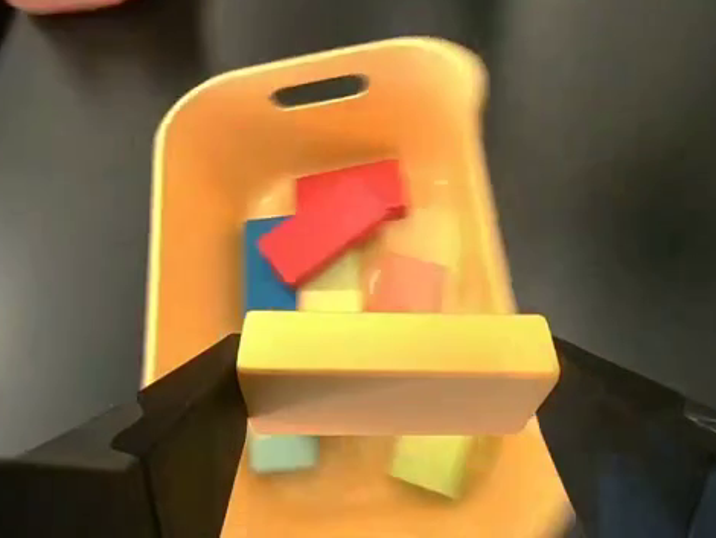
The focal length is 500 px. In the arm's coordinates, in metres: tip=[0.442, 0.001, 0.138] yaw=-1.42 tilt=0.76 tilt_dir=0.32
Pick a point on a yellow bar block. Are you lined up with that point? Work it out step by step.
Yellow bar block: pixel (393, 369)
Spot straight below the gripper: (394, 354)
Offset right in the image ≈ 0.001 m
Offset up in the image ≈ -0.007 m
Image right, in the arm's axes = (cos(yaw), sin(yaw)) = (cos(-1.42), sin(-1.42)) = (0.150, -0.989)
Image up, in the arm's axes = (-sin(yaw), cos(yaw)) = (0.989, 0.150)
Move = offset right · image right + offset up · image up = 0.001 · (0.150, -0.989) + (-0.007) · (0.989, 0.150) = (-0.007, -0.002) m
New position = tip + move = (0.442, 0.001) + (-0.007, -0.002) = (0.435, -0.001) m
Distance to move = √((-0.007)² + (-0.002)²) = 0.007 m
Lined up (within 0.02 m)? 0.007 < 0.02, so yes
